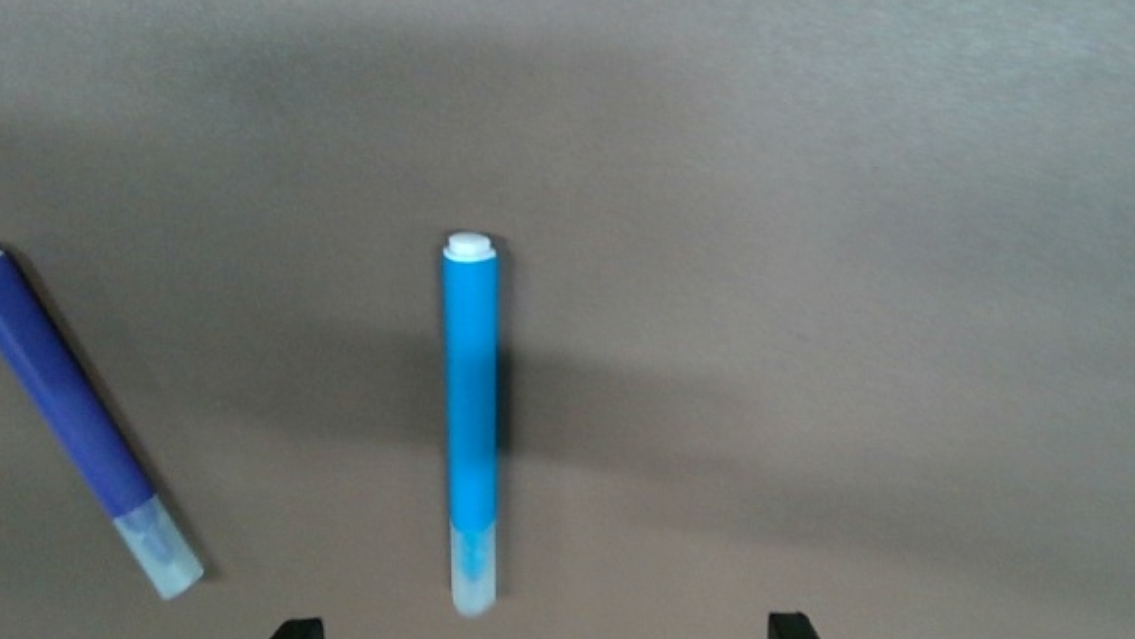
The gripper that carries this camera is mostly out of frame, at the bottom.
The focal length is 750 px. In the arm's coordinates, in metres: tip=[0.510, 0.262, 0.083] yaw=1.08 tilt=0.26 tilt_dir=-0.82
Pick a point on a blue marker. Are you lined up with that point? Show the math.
Blue marker: at (8, 312)
Spot straight below the gripper: (584, 440)
Error right in the picture ≈ -0.176 m
Error up in the picture ≈ 0.048 m
Picture right, in the arm's axes = (cos(yaw), sin(yaw)) = (cos(1.08), sin(1.08)) = (0.471, 0.882)
Picture up, in the arm's axes = (-sin(yaw), cos(yaw)) = (-0.882, 0.471)
Move = error right * picture right + error up * picture up = -0.176 * (0.471, 0.882) + 0.048 * (-0.882, 0.471) = (-0.125, -0.133) m
Target = tip + move = (0.510, 0.262) + (-0.125, -0.133) = (0.385, 0.129) m
Length of the move = sqrt((-0.125)^2 + (-0.133)^2) = 0.183 m
Lined up (within 0.02 m)? 0.183 >= 0.02, so no
